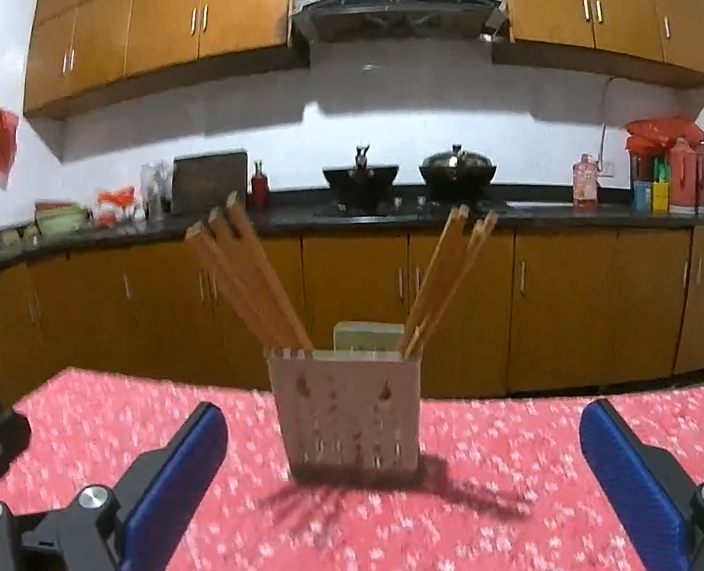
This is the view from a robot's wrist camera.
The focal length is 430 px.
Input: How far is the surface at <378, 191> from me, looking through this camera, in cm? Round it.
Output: The camera is separated from the surface at <378, 191> by 168 cm.
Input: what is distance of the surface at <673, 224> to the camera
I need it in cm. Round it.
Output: The surface at <673, 224> lies at roughly 134 cm from the camera.
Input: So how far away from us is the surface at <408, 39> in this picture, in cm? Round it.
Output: The surface at <408, 39> appears at a camera distance of 183 cm.
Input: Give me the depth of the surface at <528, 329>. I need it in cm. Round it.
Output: The distance between the lens and the surface at <528, 329> is 151 cm.
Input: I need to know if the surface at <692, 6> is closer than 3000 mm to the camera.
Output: Yes.
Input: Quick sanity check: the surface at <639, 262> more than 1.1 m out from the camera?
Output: Yes.
